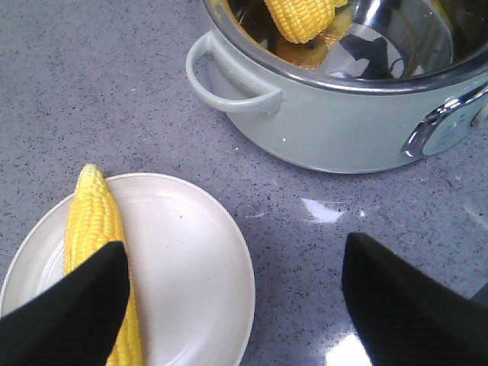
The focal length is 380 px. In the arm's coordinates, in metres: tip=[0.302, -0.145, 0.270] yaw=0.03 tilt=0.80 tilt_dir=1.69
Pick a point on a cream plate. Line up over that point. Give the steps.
Cream plate: pixel (191, 259)
Where the gripper would land: (250, 303)
Error right in the picture ≈ -0.050 m
Error up in the picture ≈ 0.037 m
Picture right, in the arm's axes = (cos(yaw), sin(yaw)) = (cos(0.03), sin(0.03)) = (1.000, 0.030)
Picture up, in the arm's axes = (-sin(yaw), cos(yaw)) = (-0.030, 1.000)
Move = error right · picture right + error up · picture up = -0.050 · (1.000, 0.030) + 0.037 · (-0.030, 1.000) = (-0.051, 0.035) m
New position = tip + move = (0.302, -0.145) + (-0.051, 0.035) = (0.251, -0.110) m
Distance to move = √((-0.051)² + 0.035²) = 0.062 m
Lined up to begin with (within 0.02 m)? 0.062 ≥ 0.02, so no
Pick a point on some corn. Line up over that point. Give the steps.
Corn: pixel (94, 225)
Where the gripper would land: (250, 303)
Error right in the picture ≈ -0.117 m
Error up in the picture ≈ 0.056 m
Picture right, in the arm's axes = (cos(yaw), sin(yaw)) = (cos(0.03), sin(0.03)) = (1.000, 0.030)
Picture up, in the arm's axes = (-sin(yaw), cos(yaw)) = (-0.030, 1.000)
Move = error right · picture right + error up · picture up = -0.117 · (1.000, 0.030) + 0.056 · (-0.030, 1.000) = (-0.119, 0.052) m
New position = tip + move = (0.302, -0.145) + (-0.119, 0.052) = (0.183, -0.093) m
Distance to move = √((-0.119)² + 0.052²) = 0.130 m
Lined up to begin with (within 0.02 m)? 0.130 ≥ 0.02, so no
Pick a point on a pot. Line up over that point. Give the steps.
Pot: pixel (332, 117)
Where the gripper would land: (250, 303)
Error right in the picture ≈ 0.059 m
Error up in the picture ≈ 0.110 m
Picture right, in the arm's axes = (cos(yaw), sin(yaw)) = (cos(0.03), sin(0.03)) = (1.000, 0.030)
Picture up, in the arm's axes = (-sin(yaw), cos(yaw)) = (-0.030, 1.000)
Move = error right · picture right + error up · picture up = 0.059 · (1.000, 0.030) + 0.110 · (-0.030, 1.000) = (0.056, 0.112) m
New position = tip + move = (0.302, -0.145) + (0.056, 0.112) = (0.358, -0.033) m
Distance to move = √(0.056² + 0.112²) = 0.125 m
Lined up to begin with (within 0.02 m)? 0.125 ≥ 0.02, so no
